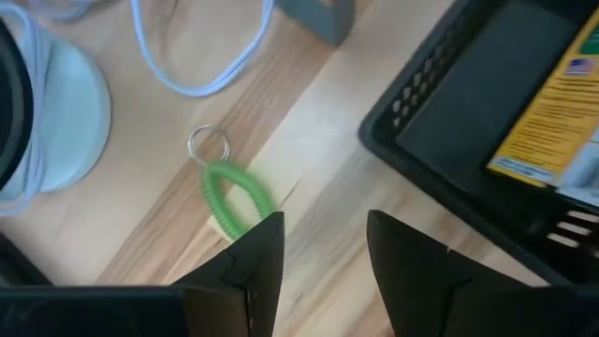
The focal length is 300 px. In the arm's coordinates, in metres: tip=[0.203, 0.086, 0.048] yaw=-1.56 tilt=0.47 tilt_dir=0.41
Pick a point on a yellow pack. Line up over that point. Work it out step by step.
Yellow pack: pixel (562, 104)
Spot straight below the gripper: (341, 214)
Gap right in the image ≈ 0.101 m
Gap up in the image ≈ 0.051 m
Image right, in the arm's axes = (cos(yaw), sin(yaw)) = (cos(-1.56), sin(-1.56)) = (0.011, -1.000)
Image up, in the arm's axes = (-sin(yaw), cos(yaw)) = (1.000, 0.011)
Move = gap right × image right + gap up × image up = 0.101 × (0.011, -1.000) + 0.051 × (1.000, 0.011) = (0.052, -0.100) m
Target = tip + move = (0.203, 0.086) + (0.052, -0.100) = (0.255, -0.014) m
Distance to move = √(0.052² + (-0.100)²) = 0.113 m
Lined up before the move (within 0.02 m)? 0.113 ≥ 0.02, so no
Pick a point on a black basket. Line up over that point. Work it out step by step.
Black basket: pixel (468, 140)
Spot straight below the gripper: (341, 214)
Gap right in the image ≈ 0.066 m
Gap up in the image ≈ 0.038 m
Image right, in the arm's axes = (cos(yaw), sin(yaw)) = (cos(-1.56), sin(-1.56)) = (0.011, -1.000)
Image up, in the arm's axes = (-sin(yaw), cos(yaw)) = (1.000, 0.011)
Move = gap right × image right + gap up × image up = 0.066 × (0.011, -1.000) + 0.038 × (1.000, 0.011) = (0.039, -0.066) m
Target = tip + move = (0.203, 0.086) + (0.039, -0.066) = (0.242, 0.020) m
Distance to move = √(0.039² + (-0.066)²) = 0.077 m
Lined up before the move (within 0.02 m)? 0.077 ≥ 0.02, so no
